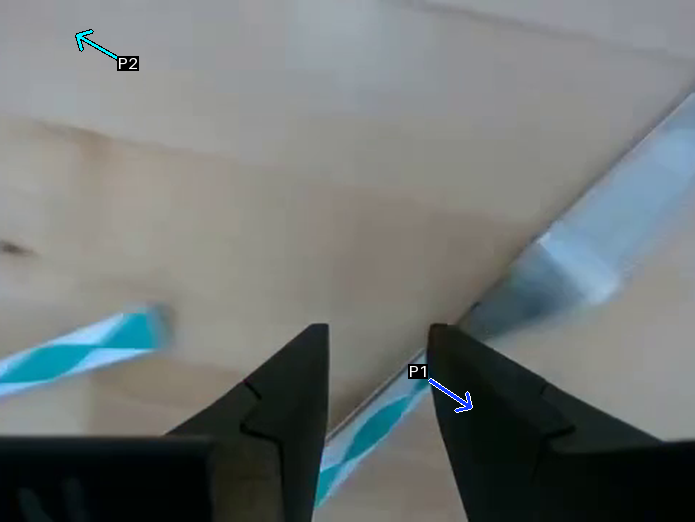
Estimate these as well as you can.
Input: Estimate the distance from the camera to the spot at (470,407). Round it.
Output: Approx. 8 cm
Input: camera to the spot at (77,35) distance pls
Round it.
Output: Approx. 10 cm
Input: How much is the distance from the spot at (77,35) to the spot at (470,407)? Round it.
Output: Approx. 11 cm
